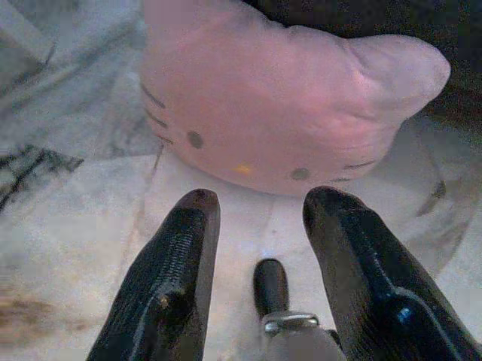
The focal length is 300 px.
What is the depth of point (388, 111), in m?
0.426
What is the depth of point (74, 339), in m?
0.616
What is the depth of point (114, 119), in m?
0.690
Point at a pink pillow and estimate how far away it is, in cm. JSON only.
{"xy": [275, 108], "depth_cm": 43.3}
